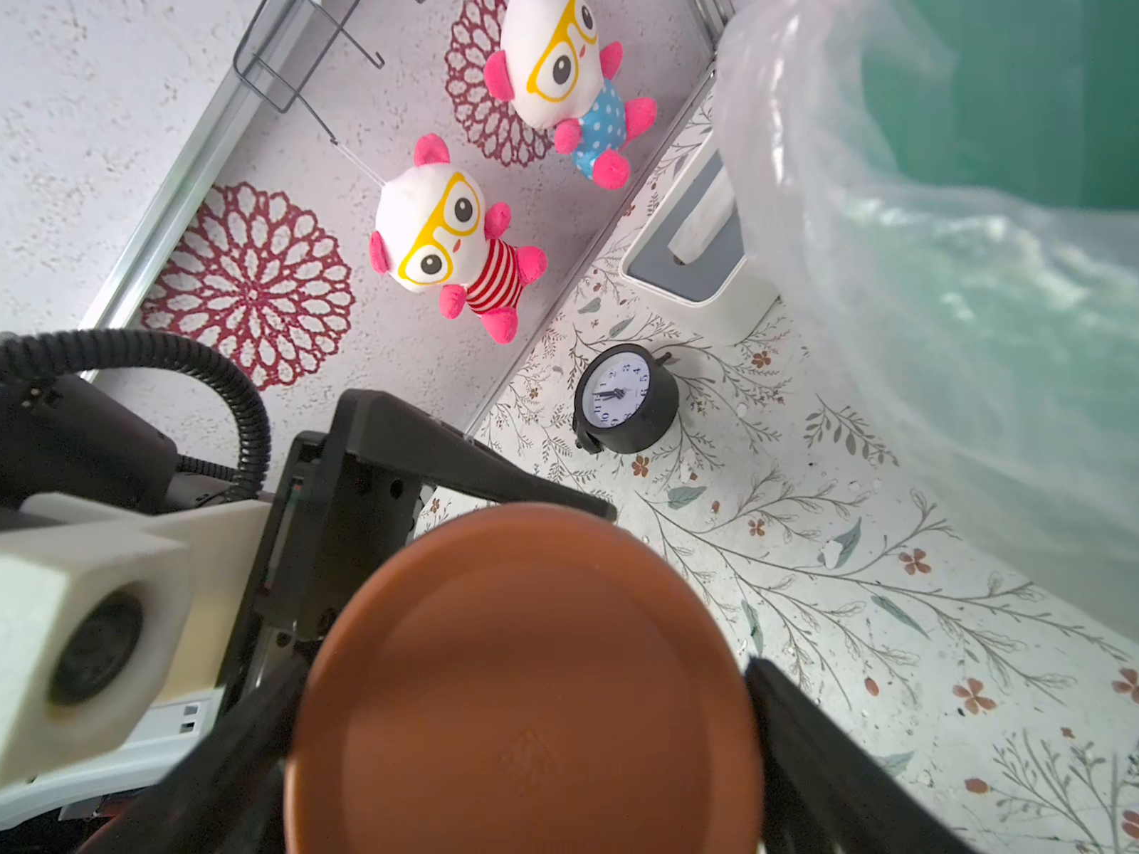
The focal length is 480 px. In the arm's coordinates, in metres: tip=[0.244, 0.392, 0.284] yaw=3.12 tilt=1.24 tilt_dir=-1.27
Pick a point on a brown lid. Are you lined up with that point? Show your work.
Brown lid: at (522, 687)
Where the gripper would land if it went straight down: (529, 690)
Offset right in the picture: about 0.015 m
Offset up in the picture: about -0.003 m
Picture right, in the arm's axes = (cos(yaw), sin(yaw)) = (cos(3.12), sin(3.12)) = (-1.000, 0.022)
Picture up, in the arm's axes = (-sin(yaw), cos(yaw)) = (-0.022, -1.000)
Move = offset right * picture right + offset up * picture up = 0.015 * (-1.000, 0.022) + (-0.003) * (-0.022, -1.000) = (-0.015, 0.003) m
Target = tip + move = (0.244, 0.392) + (-0.015, 0.003) = (0.229, 0.395) m
Distance to move = sqrt((-0.015)^2 + 0.003^2) = 0.015 m
Lined up (within 0.02 m)? 0.015 < 0.02, so yes
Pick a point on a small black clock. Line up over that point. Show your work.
Small black clock: at (625, 399)
Where the gripper would land if it went straight down: (529, 690)
Offset right in the picture: about -0.083 m (measured in the arm's xy plane; from this camera angle, the point appears right of the landing spot)
Offset up in the picture: about 0.249 m
Picture right, in the arm's axes = (cos(yaw), sin(yaw)) = (cos(3.12), sin(3.12)) = (-1.000, 0.022)
Picture up, in the arm's axes = (-sin(yaw), cos(yaw)) = (-0.022, -1.000)
Move = offset right * picture right + offset up * picture up = -0.083 * (-1.000, 0.022) + 0.249 * (-0.022, -1.000) = (0.078, -0.251) m
Target = tip + move = (0.244, 0.392) + (0.078, -0.251) = (0.322, 0.141) m
Distance to move = sqrt(0.078^2 + (-0.251)^2) = 0.263 m
Lined up before the move (within 0.02 m)? 0.263 >= 0.02, so no
